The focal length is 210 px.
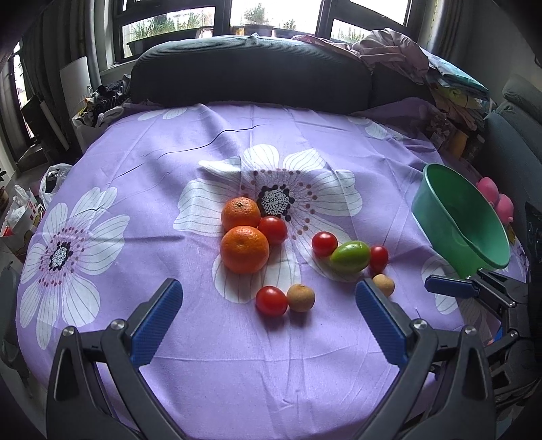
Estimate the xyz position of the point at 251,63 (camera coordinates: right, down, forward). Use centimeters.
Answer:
(-5.5, -43.0, 44.2)

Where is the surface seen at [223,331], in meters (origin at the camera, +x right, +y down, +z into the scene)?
(-0.038, 0.087, 0.144)

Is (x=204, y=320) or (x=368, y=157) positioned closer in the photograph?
(x=204, y=320)

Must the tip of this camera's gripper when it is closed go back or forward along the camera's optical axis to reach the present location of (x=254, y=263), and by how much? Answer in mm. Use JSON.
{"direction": "forward", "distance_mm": 48}

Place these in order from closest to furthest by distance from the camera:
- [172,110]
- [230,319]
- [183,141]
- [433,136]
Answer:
[230,319], [183,141], [172,110], [433,136]

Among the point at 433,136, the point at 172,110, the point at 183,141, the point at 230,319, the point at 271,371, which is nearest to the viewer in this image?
the point at 271,371

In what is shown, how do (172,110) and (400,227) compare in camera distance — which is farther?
(172,110)

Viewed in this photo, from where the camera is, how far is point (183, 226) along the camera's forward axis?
0.192 m

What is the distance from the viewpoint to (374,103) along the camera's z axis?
0.527m

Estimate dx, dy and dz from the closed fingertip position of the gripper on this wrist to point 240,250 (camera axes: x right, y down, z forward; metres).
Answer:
(-0.026, -0.009, 0.044)

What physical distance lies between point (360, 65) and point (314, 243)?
61.1 cm

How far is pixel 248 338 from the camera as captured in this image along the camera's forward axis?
146mm

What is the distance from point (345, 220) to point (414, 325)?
189 millimetres

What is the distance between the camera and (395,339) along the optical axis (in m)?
0.062

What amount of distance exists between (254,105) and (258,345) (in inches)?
20.30

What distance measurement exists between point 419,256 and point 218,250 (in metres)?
0.226

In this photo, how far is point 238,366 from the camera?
4.86 inches

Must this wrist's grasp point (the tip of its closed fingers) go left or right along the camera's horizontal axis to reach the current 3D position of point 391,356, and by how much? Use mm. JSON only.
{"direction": "right", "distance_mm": 50}

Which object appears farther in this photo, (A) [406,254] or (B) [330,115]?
(B) [330,115]

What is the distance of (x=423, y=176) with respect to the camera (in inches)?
8.68

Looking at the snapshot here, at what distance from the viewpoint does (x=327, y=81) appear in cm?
48.3

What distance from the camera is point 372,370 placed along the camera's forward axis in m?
0.123

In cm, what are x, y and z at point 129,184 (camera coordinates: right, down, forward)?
(-21.2, -5.5, 25.3)

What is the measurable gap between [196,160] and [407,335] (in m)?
0.300

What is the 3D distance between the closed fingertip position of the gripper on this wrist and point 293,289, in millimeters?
53

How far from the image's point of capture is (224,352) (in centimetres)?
13.1

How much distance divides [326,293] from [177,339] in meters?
0.143
